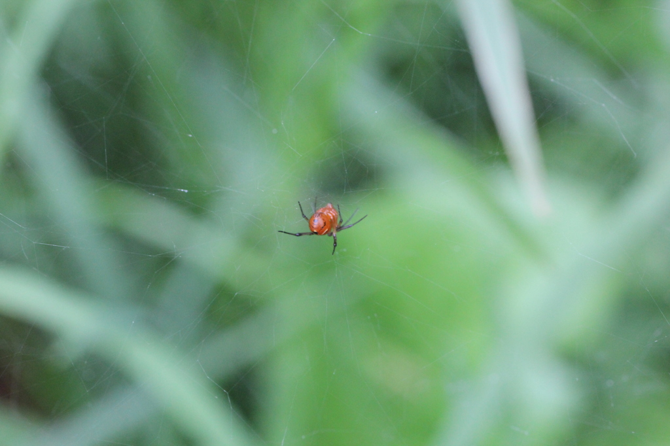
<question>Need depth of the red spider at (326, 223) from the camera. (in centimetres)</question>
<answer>about 8 cm</answer>
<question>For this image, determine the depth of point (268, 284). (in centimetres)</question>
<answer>about 7 cm</answer>
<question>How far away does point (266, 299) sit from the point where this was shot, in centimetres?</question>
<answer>about 7 cm</answer>
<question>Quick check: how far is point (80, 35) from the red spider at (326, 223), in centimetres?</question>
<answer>about 4 cm</answer>
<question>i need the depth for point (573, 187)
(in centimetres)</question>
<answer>about 7 cm</answer>
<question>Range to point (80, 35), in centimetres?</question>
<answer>about 7 cm</answer>
